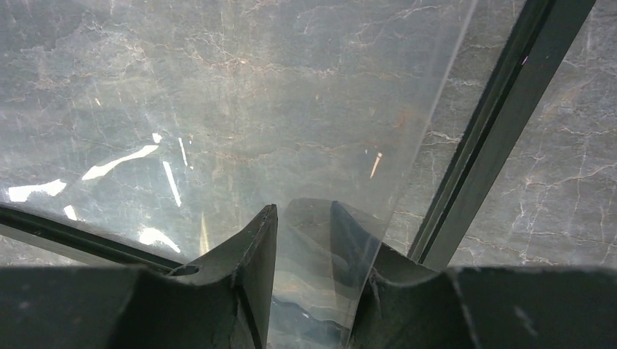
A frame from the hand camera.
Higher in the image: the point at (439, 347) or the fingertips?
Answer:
the fingertips
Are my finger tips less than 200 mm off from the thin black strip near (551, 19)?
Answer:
yes
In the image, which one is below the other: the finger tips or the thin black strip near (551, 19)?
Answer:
the finger tips
